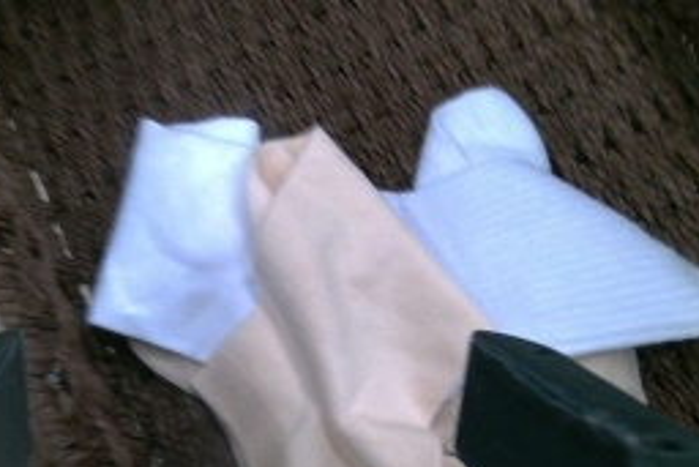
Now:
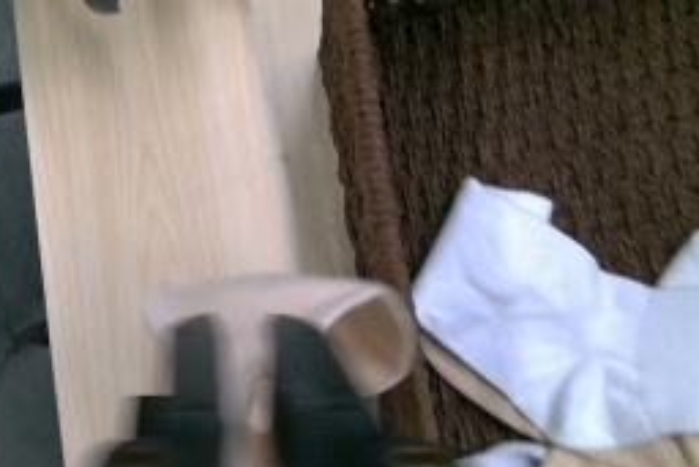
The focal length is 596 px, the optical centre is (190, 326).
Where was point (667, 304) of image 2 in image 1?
[425, 207]
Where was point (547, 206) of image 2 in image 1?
[250, 128]
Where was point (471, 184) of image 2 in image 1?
[147, 127]
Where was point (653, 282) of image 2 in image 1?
[411, 186]
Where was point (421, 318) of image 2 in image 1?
[111, 320]
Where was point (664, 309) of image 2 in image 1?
[423, 215]
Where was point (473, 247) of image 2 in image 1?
[162, 206]
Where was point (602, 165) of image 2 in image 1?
[309, 62]
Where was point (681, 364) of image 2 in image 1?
[458, 281]
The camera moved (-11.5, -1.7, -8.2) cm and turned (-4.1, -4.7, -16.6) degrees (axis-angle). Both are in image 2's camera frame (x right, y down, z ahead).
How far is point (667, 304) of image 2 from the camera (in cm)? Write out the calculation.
In image 1: (425, 207)
Lens distortion: small
Corrected for the turn = (425, 207) rotated by (4.1, 4.7, 16.6) degrees = (519, 241)
Parallax in x = 519 - 667 = -148 px
Pixels from centre = 519 - 190 = 329 px
Depth = (focal length · move right - pixels from centre · move ahead) / parallax = (596 · (-11.5) - 329 · (-8.2)) / (-148) = (-6854 - (-2697.8)) / (-148) = -4156.2 / (-148) = 28.1 cm
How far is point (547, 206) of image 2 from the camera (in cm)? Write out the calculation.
In image 1: (250, 128)
Lens distortion: small
Corrected for the turn = (250, 128) rotated by (4.1, 4.7, 16.6) degrees = (364, 110)
Parallax in x = 364 - 547 = -183 px
Pixels from centre = 364 - 190 = 174 px
Depth = (focal length · move right - pixels from centre · move ahead) / parallax = (596 · (-11.5) - 174 · (-8.2)) / (-183) = (-6854 - (-1426.8)) / (-183) = -5427.2 / (-183) = 29.7 cm
